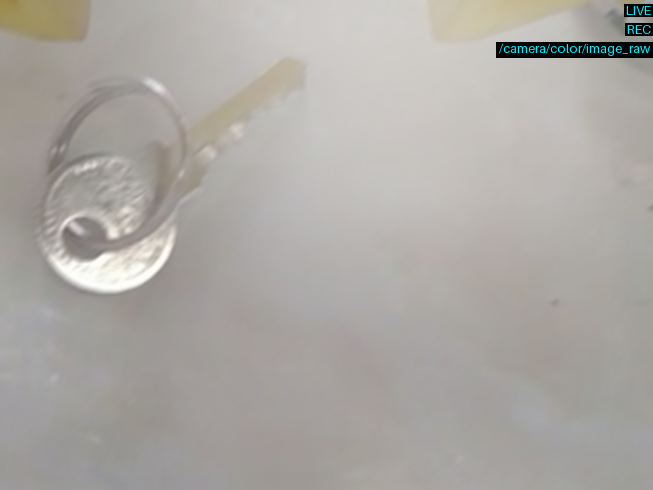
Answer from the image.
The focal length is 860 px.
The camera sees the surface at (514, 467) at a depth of ten centimetres.
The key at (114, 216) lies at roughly ten centimetres from the camera.
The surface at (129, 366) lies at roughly ten centimetres from the camera.
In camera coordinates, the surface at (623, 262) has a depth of eleven centimetres.
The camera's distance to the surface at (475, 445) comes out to ten centimetres.
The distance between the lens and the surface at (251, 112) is eleven centimetres.
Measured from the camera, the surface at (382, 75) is eleven centimetres away.
